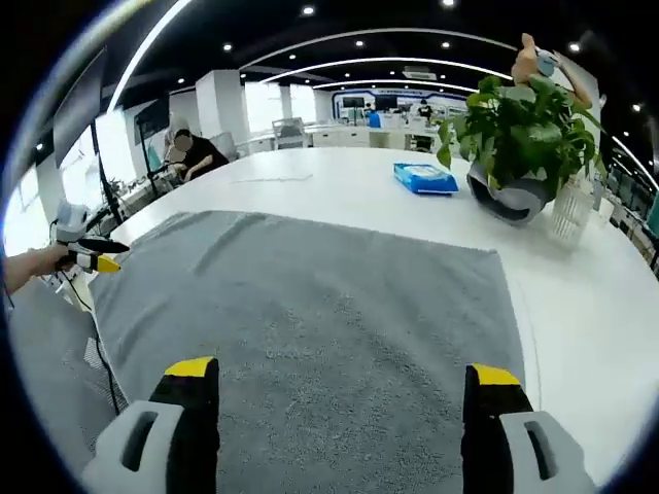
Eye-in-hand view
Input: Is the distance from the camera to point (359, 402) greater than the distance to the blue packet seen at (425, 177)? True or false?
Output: False.
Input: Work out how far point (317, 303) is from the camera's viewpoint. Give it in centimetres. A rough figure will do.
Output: Approximately 20 cm.
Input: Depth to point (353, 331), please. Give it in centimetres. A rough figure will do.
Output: It's roughly 17 cm from the lens.
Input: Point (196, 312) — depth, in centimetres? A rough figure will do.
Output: The camera is 19 cm from point (196, 312).
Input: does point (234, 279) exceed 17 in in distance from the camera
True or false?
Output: False.
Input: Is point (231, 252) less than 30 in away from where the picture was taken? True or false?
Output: True.
